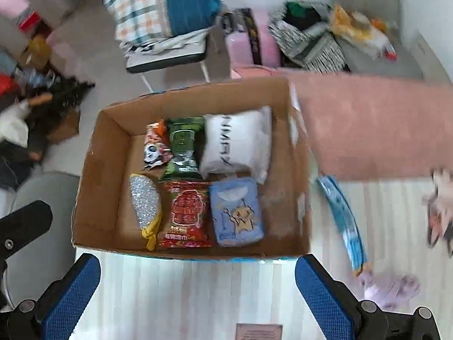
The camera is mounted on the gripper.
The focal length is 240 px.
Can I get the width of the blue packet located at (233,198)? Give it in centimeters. 7.0 centimeters
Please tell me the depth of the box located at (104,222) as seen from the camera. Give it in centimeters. 39.7 centimeters
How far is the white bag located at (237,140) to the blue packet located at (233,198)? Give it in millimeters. 87 millimeters
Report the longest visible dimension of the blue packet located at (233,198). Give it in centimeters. 10.0 centimeters
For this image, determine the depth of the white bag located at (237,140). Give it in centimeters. 33.9 centimeters
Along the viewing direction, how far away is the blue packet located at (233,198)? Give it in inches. 13.6 inches
